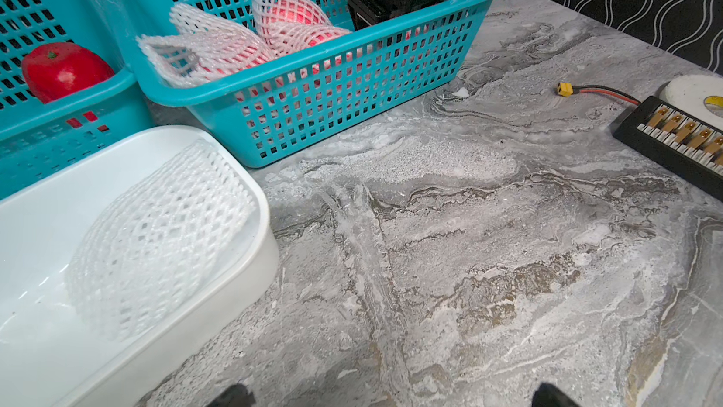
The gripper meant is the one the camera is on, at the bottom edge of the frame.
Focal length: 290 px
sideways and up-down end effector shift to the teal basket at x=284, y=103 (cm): 9.4 left / 7.0 up
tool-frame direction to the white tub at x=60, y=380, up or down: down
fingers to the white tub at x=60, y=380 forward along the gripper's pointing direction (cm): 8.0
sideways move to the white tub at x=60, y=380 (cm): 23.6 left
